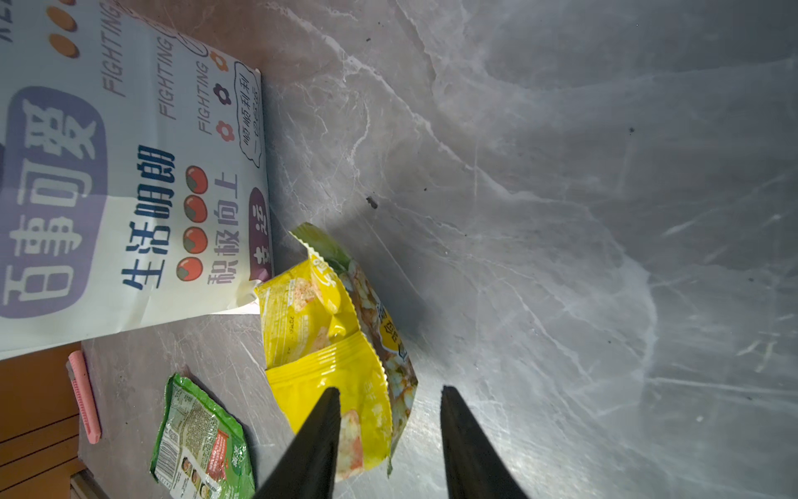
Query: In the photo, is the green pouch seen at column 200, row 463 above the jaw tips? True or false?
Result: false
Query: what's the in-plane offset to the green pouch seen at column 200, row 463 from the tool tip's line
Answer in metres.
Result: left: 0.186, down: 0.222
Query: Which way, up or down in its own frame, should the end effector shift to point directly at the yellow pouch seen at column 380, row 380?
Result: down
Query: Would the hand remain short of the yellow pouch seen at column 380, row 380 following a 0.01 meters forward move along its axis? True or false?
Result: true
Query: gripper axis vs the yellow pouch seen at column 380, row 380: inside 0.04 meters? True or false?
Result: true
